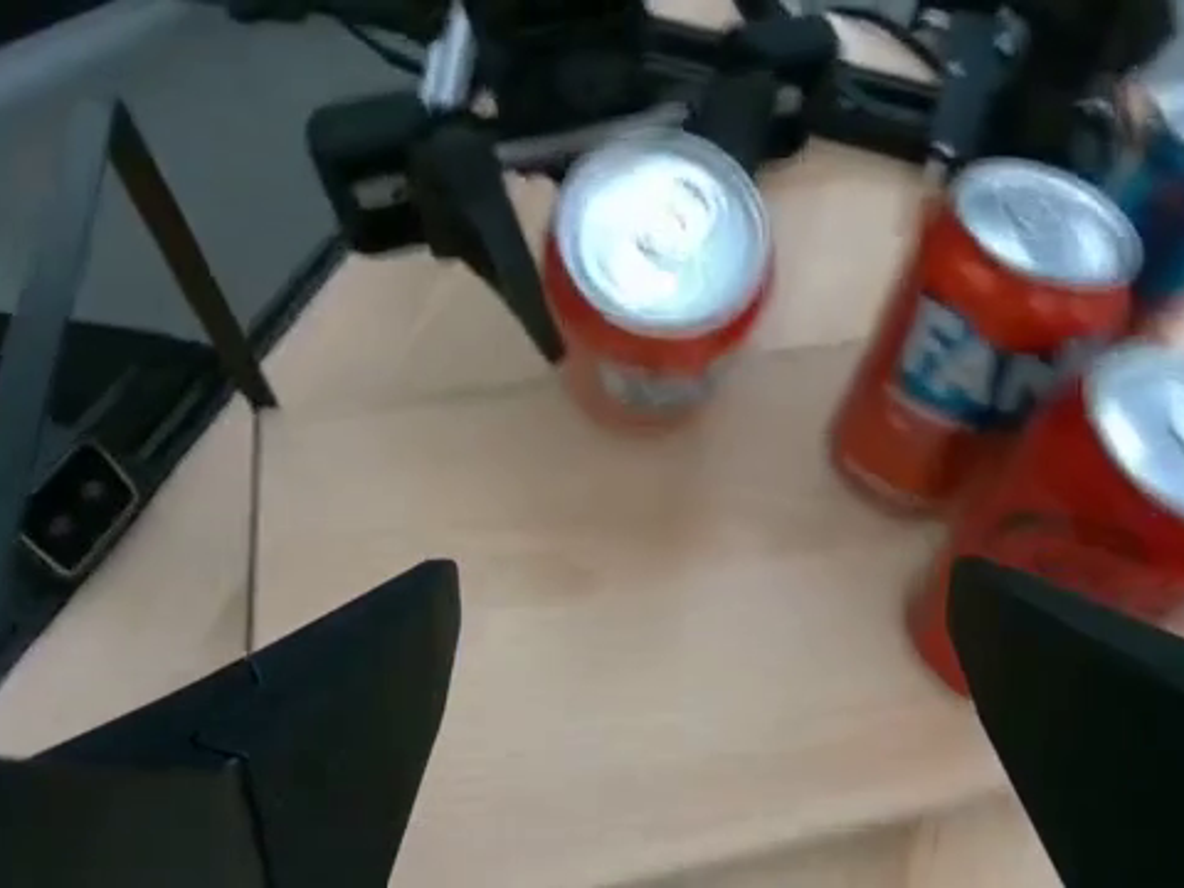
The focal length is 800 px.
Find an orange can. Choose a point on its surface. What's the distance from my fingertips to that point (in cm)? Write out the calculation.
Where the fingertips would meet: pixel (715, 586), depth ≈ 10.9 cm
Orange can: pixel (1007, 307), depth ≈ 23.2 cm
Forward = object depth − fingertip depth = 23.2 − 10.9 = 12.3 cm
Right of the fingertips ≈ 9.7 cm
Down from the fingertips ≈ -6.0 cm
Straight-line distance = √(forward² + right² + down²) = √(12.3² + 9.7² + (-6.0)²) = 16.8 cm
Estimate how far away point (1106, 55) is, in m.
0.462
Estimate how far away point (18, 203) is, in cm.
166.2
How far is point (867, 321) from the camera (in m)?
0.449
